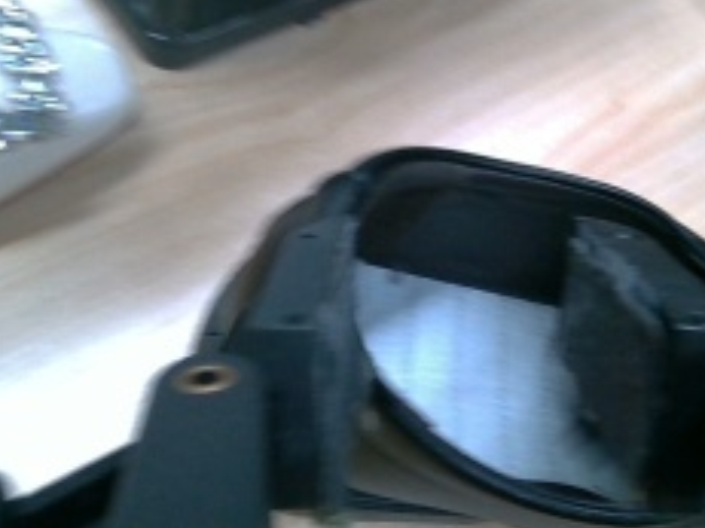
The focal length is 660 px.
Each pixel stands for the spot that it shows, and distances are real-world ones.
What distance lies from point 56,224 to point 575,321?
0.166 m

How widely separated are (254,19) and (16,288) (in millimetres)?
129

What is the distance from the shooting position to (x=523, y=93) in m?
0.288

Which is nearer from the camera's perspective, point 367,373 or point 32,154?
point 367,373

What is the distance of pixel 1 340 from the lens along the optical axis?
19.5cm

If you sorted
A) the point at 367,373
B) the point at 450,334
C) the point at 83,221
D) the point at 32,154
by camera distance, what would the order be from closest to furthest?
the point at 367,373, the point at 450,334, the point at 32,154, the point at 83,221

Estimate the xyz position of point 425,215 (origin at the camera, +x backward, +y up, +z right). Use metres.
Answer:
(-0.163, 0.012, 0.018)

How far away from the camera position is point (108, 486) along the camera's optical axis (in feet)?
0.232

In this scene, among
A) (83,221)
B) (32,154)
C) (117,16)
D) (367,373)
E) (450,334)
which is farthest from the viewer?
(117,16)

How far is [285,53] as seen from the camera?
0.868 ft

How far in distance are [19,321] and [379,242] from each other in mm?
110

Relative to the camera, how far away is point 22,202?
0.214 m

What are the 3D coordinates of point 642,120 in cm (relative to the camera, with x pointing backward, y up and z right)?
(-29.9, 6.7, 13.5)

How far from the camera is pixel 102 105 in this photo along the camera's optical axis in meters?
0.203

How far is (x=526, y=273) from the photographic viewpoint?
17.0 cm

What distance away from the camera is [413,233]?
6.54 inches

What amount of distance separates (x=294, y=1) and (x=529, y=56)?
0.110m

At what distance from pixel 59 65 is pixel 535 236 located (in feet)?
0.473

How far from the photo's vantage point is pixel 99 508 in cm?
7.0

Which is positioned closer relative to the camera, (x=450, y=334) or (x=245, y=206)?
(x=450, y=334)

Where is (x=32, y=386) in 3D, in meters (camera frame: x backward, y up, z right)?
(-0.192, -0.034, -0.089)

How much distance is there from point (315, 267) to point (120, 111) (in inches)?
5.66
